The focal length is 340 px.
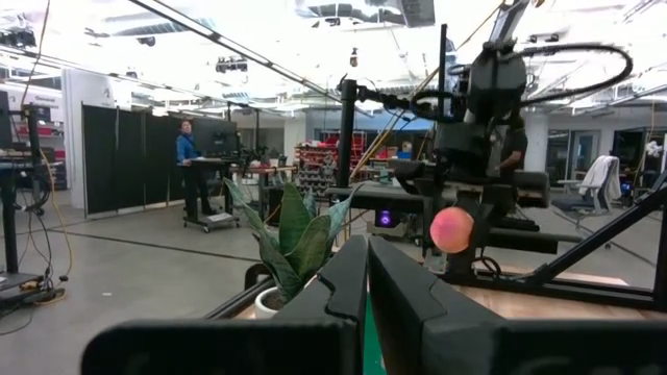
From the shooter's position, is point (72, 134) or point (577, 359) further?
point (72, 134)

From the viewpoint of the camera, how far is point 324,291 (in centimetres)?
6.8

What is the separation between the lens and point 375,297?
0.088 meters

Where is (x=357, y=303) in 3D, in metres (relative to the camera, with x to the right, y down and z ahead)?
(0.004, 0.021, 0.064)

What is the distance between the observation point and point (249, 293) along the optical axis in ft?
2.062

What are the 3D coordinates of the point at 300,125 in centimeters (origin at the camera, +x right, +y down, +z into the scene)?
(-54.9, -99.7, 517.3)

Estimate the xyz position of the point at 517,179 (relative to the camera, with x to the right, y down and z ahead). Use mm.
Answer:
(211, -13, 392)

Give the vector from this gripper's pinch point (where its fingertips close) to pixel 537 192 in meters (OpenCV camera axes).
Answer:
(0.228, -0.017, 0.287)

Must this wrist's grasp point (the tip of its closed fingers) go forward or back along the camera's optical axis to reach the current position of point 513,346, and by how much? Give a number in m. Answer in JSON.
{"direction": "back", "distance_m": 0.074}

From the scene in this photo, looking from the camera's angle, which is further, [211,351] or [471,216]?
[471,216]

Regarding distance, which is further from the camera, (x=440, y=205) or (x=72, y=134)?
(x=72, y=134)

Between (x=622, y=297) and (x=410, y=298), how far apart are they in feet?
2.617

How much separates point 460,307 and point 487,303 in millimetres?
664

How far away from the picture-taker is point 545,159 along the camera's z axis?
4592 mm

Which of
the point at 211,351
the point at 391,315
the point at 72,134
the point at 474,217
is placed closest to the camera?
the point at 211,351

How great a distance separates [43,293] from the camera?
2.156 meters

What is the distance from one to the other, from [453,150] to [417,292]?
37.1cm

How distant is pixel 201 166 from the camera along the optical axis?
392.3cm

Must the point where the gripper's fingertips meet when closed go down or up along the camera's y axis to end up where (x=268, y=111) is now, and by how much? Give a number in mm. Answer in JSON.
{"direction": "up", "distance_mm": 1226}

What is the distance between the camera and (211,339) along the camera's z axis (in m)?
0.035

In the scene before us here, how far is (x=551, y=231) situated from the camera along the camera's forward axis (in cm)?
94.8

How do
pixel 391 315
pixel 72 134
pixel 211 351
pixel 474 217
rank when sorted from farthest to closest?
pixel 72 134
pixel 474 217
pixel 391 315
pixel 211 351

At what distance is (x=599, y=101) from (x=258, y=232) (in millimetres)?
5521

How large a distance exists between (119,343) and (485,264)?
0.809 m

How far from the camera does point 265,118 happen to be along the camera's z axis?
5205mm

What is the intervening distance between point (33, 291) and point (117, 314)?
0.654 metres

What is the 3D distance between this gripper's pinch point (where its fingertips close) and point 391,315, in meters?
0.035
